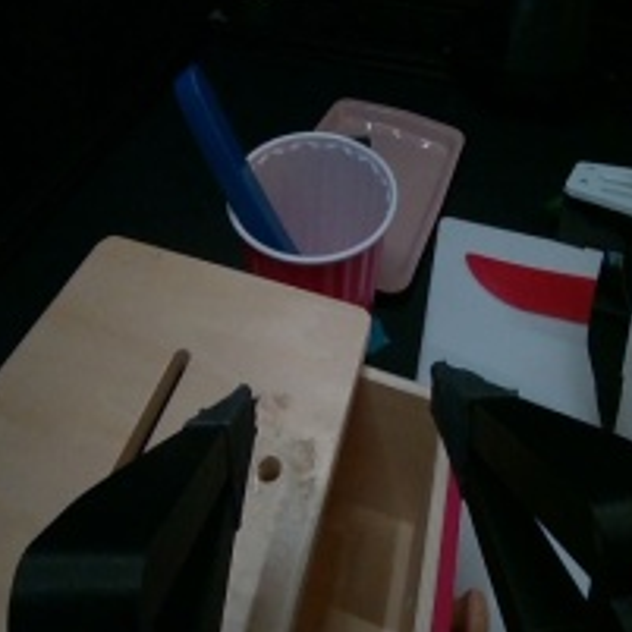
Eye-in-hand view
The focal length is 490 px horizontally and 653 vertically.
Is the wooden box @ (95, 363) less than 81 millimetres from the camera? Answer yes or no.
No.
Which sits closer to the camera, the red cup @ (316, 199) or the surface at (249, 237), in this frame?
The surface at (249, 237).
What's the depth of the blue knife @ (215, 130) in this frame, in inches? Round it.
Roughly 9 inches.
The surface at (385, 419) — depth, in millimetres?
Roughly 210 millimetres.
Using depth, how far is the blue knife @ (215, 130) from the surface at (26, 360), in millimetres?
Roughly 108 millimetres.
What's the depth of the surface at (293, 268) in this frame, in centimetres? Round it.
Roughly 23 centimetres.
